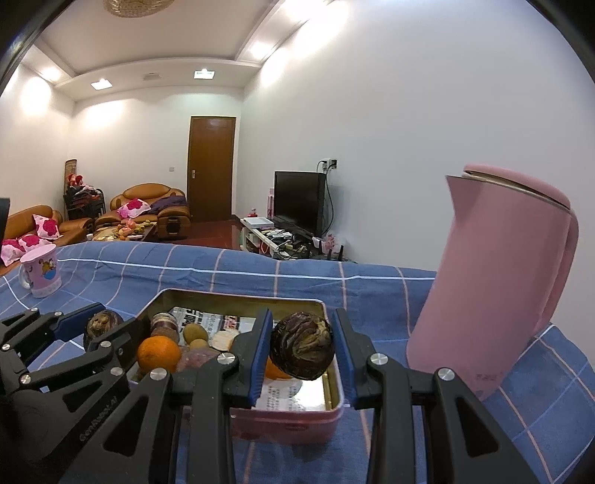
### What's the distance to the surface at 140,150 from the camera position? Spell it out.
Ten feet

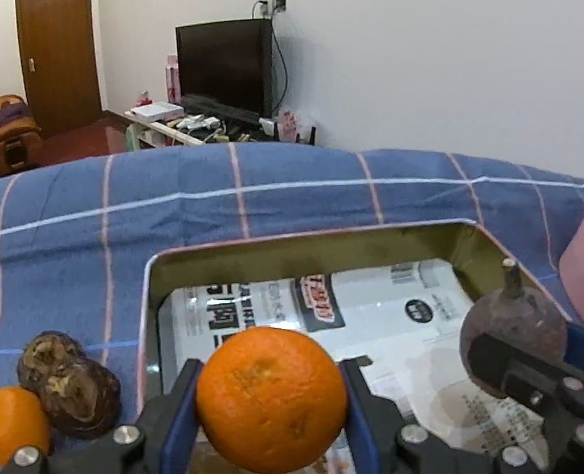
### What's the distance to the surface at 31,50 from the camera position? Spell it out.
Nine feet

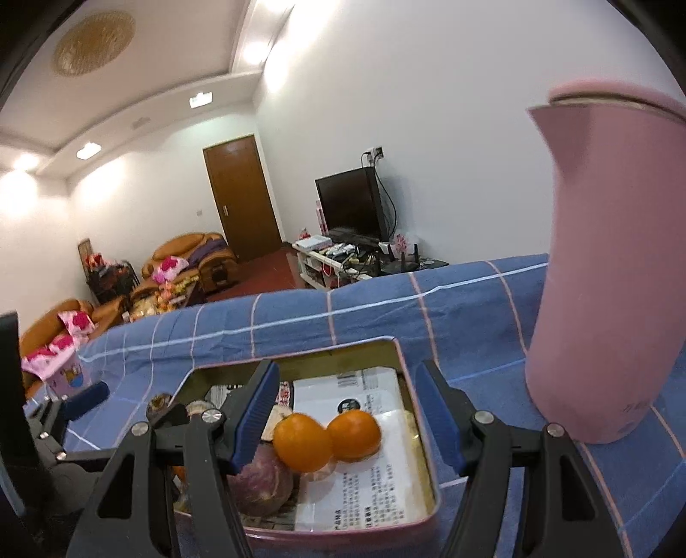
### What's the distance to the surface at 306,282 from the camera position? Spell it out.
Nine feet

